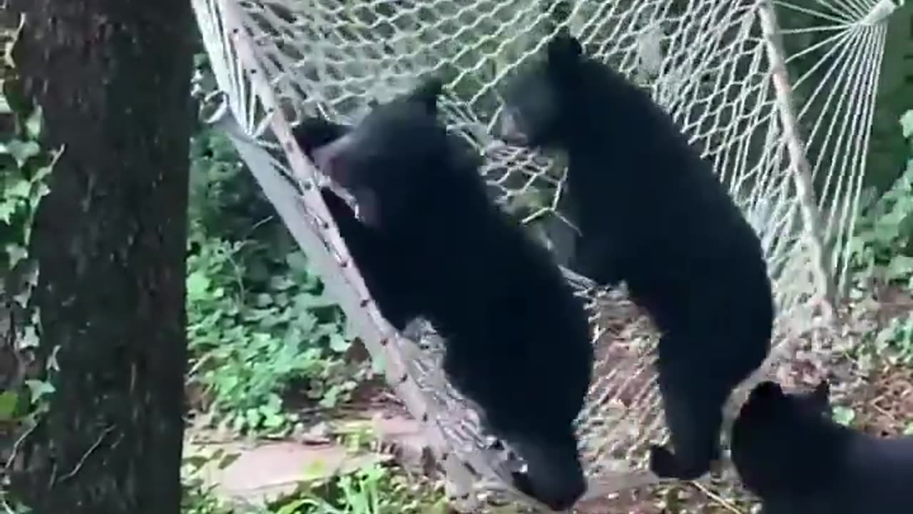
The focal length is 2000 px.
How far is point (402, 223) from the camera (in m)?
4.043
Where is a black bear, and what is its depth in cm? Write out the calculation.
Pixel: (654, 238)
Edge pixels: (559, 33), (716, 457)
Size in pixels = sqrt((716 - 559)^2 + (457 - 33)^2) = 452 px
True size: about 93.2 cm
Depth = focal length * true size / size in pixels = 2000 * 93.2 / 452 = 412.4 cm
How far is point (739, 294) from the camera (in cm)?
404.6
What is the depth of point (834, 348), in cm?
454.8
